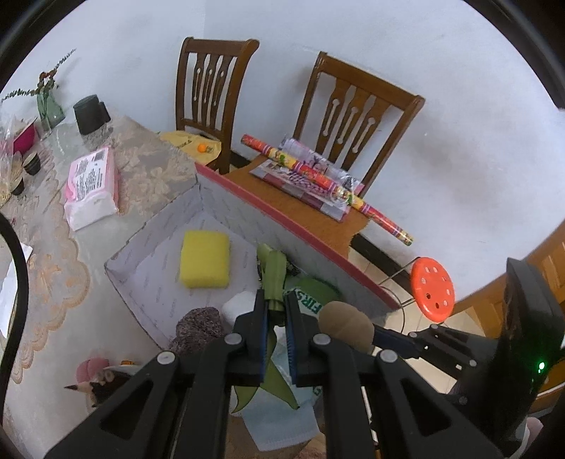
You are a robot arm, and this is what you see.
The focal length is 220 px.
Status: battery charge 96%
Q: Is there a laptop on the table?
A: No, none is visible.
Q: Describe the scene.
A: A black robotic gripper reaches over an open box on a table with a patterned covering, with a green item at its fingertips. The box also holds a yellow block and a few other items. Two wooden chairs stand by a pale wall, one with wrapping-paper-like rolls on its seat.
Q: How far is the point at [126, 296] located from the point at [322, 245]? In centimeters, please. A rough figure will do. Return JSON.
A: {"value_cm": 22}
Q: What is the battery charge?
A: The battery charge is 96%.
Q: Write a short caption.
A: A robotic gripper works above an open box of assorted items in a room with wooden chairs.
